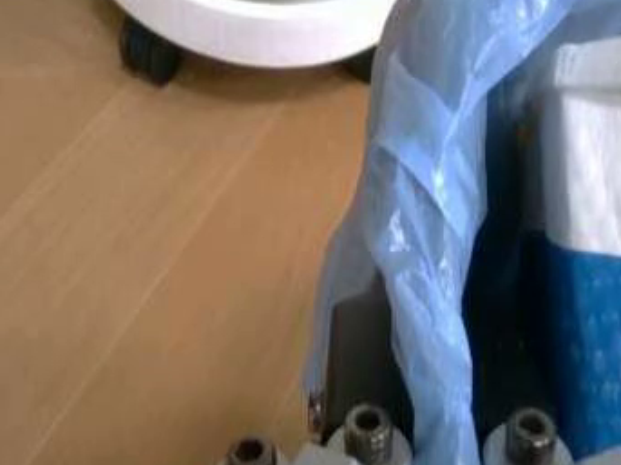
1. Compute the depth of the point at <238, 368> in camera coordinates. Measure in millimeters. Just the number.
513
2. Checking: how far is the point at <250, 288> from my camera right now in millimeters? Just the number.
551
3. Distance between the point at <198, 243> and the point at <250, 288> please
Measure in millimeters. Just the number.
62
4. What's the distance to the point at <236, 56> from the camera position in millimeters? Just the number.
591
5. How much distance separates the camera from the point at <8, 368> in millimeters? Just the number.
497
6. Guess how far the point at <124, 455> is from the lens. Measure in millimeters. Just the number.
470
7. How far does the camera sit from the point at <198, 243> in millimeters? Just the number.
570
